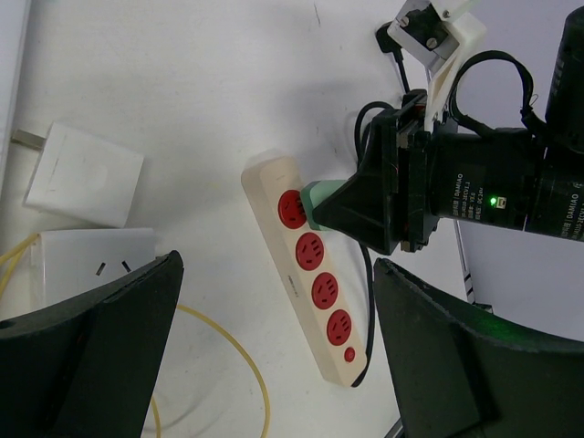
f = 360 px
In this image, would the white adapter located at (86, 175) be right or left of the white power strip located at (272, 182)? Left
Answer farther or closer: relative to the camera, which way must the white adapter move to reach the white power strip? Farther
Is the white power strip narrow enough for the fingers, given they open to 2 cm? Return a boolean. False
